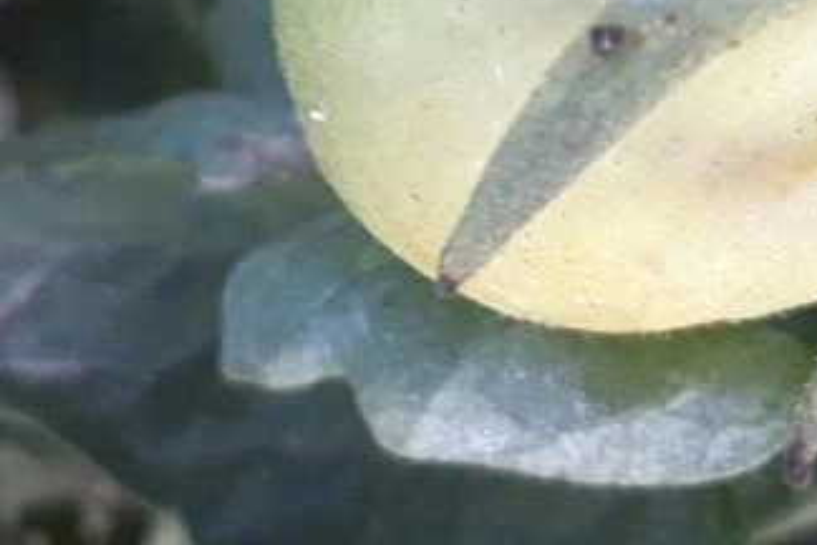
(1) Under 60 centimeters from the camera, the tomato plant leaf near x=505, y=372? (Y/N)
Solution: Y
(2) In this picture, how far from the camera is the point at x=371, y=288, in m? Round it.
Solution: Approx. 0.23 meters
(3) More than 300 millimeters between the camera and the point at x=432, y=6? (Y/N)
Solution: N
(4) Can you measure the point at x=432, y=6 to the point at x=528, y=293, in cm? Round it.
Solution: Approx. 2 centimeters
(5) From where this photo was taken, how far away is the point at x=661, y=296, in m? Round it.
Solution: Approx. 0.20 meters
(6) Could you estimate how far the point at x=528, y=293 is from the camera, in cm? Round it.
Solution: Approx. 20 centimeters
